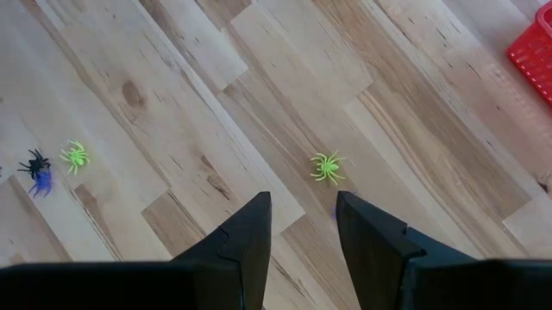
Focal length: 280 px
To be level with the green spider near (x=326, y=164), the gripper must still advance 149 mm.
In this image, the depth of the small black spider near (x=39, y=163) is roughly 294 mm.
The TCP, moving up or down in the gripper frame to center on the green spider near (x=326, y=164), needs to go 45 mm down.
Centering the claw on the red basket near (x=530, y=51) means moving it 196 mm to the right and 56 mm up.
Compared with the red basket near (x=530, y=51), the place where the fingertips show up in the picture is lower.
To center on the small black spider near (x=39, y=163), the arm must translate left.
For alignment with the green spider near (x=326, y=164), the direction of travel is right.
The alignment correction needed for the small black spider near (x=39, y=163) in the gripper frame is 266 mm to the left and 55 mm down.
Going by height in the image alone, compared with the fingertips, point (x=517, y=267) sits lower.
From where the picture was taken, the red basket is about 230 mm away.
